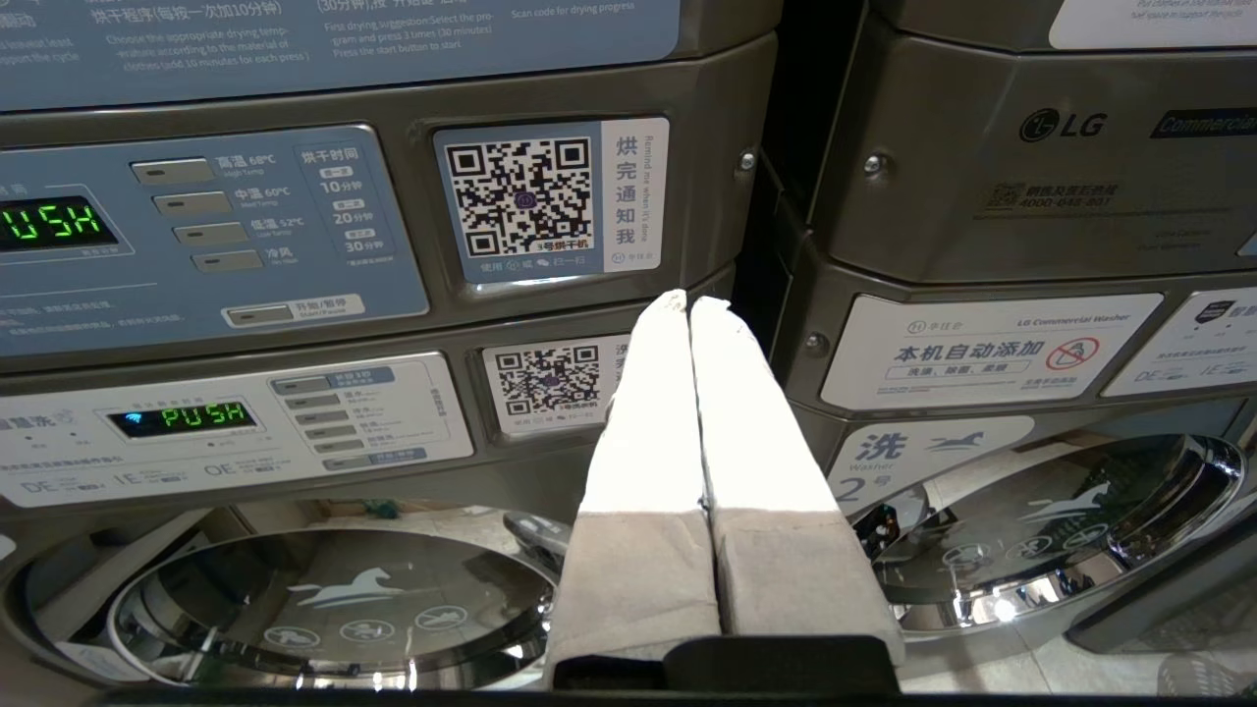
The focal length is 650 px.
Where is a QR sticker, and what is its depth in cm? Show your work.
Pixel: (550, 201)
Edges: (448, 210), (665, 197)
Size in the image = √((665 − 448)² + (210 − 197)²) = 217 px
Actual size ≈ 10.0 cm
Depth = focal length × actual size ÷ size in the image = 650 × 10.0 ÷ 217 = 30.0 cm
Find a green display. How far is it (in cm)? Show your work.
Pixel: (187, 417)
Edges: (116, 426), (250, 413)
Size in the image = √((250 − 116)² + (426 − 413)²) = 135 px
Actual size ≈ 7.2 cm
Depth = focal length × actual size ÷ size in the image = 650 × 7.2 ÷ 135 = 34.7 cm
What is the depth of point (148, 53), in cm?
22.1
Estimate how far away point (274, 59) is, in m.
0.229
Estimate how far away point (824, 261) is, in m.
0.389
